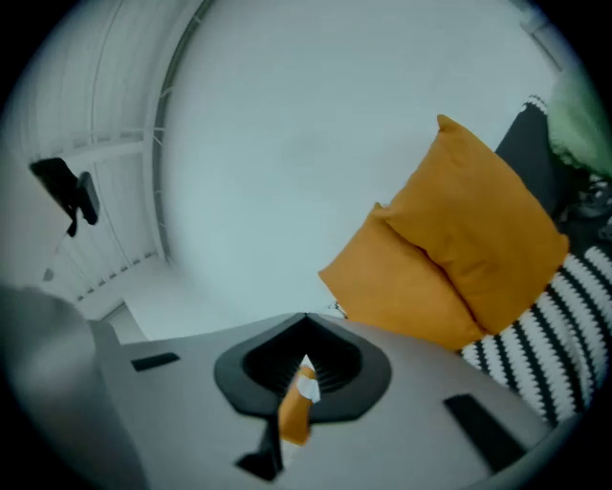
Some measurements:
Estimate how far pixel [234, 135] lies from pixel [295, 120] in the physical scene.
0.355 meters.

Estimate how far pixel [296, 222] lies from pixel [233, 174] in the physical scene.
0.456 meters.

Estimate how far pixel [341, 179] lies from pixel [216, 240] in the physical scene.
0.988 meters.

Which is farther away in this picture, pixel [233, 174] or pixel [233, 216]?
Pixel [233, 216].

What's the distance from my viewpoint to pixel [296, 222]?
0.683 meters.

